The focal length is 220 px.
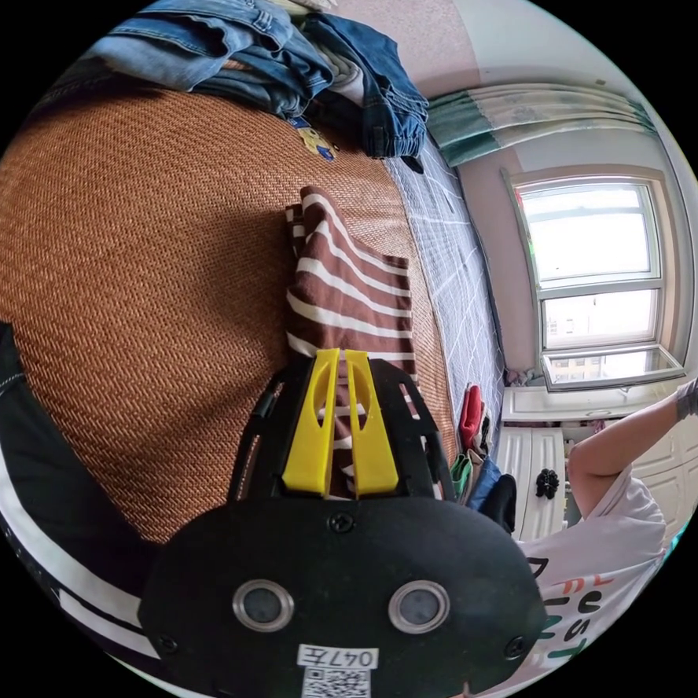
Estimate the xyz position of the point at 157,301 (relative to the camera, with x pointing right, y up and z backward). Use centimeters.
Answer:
(-15.2, 3.8, -13.3)

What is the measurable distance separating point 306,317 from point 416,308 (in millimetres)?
394

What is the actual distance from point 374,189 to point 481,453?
1.129m

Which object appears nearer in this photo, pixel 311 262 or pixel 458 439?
pixel 311 262

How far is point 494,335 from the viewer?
2.190m

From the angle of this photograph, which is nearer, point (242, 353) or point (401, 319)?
point (242, 353)

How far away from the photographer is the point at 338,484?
264 millimetres

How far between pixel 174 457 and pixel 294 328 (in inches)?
6.40

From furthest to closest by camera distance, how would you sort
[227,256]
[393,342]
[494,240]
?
[494,240] > [393,342] > [227,256]

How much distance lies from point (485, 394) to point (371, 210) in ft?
5.243

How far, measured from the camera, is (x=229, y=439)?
0.575 ft

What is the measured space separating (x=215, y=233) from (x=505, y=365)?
3.259 m

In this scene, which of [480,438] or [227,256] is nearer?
[227,256]

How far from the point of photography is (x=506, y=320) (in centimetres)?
224.1

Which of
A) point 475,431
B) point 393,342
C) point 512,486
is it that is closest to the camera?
point 393,342

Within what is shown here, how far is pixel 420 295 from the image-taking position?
560 millimetres

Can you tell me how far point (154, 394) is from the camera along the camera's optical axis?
127mm

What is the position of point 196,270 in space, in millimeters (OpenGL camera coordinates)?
(-133, 68, -158)

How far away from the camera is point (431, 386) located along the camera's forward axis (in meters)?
0.606

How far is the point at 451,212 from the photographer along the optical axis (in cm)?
112.7

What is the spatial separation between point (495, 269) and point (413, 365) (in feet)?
7.694

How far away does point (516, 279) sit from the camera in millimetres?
1944

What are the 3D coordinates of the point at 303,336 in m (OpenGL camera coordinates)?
(-0.046, 0.012, -0.219)
